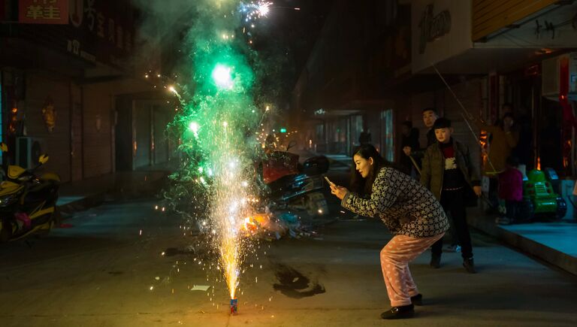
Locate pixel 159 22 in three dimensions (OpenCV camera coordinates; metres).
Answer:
(-4.38, -4.80, 19.52)

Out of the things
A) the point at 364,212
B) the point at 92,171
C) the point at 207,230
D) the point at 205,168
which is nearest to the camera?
the point at 364,212

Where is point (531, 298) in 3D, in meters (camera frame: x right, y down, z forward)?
(2.29, 1.27, 5.41)

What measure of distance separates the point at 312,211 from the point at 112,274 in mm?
5079

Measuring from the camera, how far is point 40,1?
36.4ft

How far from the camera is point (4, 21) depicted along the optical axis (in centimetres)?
1073

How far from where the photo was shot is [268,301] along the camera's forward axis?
5363mm

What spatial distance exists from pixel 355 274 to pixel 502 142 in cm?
470

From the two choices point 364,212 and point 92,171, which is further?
point 92,171

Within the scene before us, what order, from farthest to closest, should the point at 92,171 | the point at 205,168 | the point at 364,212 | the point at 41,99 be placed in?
1. the point at 92,171
2. the point at 41,99
3. the point at 205,168
4. the point at 364,212

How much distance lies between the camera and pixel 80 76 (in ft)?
58.3

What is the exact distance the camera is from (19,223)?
8.09 meters

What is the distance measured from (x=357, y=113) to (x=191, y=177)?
18467 mm

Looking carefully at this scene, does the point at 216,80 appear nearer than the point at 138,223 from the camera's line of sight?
No

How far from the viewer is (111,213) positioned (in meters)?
12.0

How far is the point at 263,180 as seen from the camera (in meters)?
11.7

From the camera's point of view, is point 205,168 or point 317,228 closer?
point 317,228

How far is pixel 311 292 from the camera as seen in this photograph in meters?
5.66

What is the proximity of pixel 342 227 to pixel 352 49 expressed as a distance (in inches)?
783

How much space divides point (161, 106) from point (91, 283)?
27420mm

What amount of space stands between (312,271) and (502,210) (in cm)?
420

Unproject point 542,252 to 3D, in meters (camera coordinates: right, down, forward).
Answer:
(3.20, 1.12, 7.23)

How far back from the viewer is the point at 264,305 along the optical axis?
17.2 ft
